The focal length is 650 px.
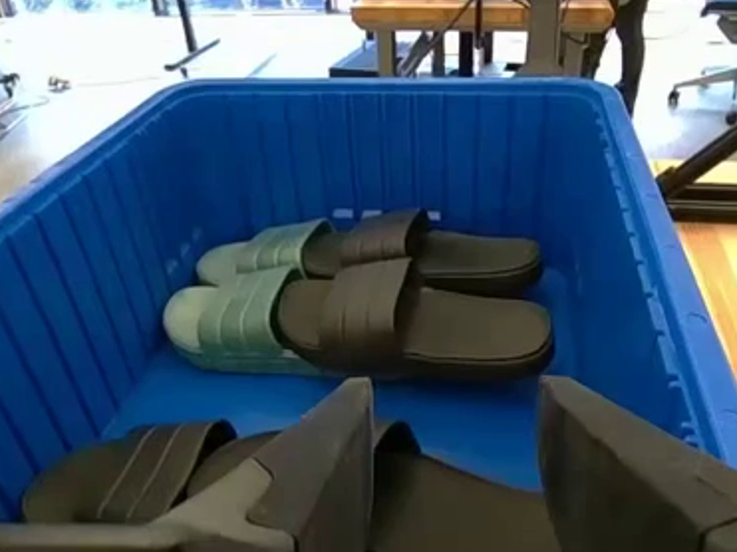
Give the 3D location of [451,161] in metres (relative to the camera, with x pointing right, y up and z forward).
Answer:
(0.083, 0.112, 0.636)

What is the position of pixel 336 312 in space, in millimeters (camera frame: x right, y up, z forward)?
(-25, -30, 523)

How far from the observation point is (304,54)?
455.4 cm

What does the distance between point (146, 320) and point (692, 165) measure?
63.0 centimetres

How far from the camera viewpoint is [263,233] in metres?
0.686

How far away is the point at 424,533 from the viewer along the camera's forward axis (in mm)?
373

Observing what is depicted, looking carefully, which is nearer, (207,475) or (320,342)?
(207,475)

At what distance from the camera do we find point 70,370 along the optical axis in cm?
50.3

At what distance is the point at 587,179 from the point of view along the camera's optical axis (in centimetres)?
57.0

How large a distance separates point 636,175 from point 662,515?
402 mm

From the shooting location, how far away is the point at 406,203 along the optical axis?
67.0 cm

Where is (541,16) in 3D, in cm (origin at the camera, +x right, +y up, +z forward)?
(22.6, 33.8, 83.7)

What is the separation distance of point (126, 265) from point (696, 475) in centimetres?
56.2

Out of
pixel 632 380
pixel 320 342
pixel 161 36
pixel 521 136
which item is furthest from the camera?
pixel 161 36

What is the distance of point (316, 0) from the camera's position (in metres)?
5.080

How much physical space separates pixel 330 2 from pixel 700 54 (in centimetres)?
268.2

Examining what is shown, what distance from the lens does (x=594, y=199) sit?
0.526 meters

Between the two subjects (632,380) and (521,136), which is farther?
(521,136)

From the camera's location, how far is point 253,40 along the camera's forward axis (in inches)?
193.72

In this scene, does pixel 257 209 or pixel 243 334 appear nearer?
pixel 243 334

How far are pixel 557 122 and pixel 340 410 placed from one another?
558 mm

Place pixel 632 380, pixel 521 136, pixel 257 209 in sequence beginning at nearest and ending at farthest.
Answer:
1. pixel 632 380
2. pixel 521 136
3. pixel 257 209

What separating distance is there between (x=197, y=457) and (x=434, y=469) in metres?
0.155
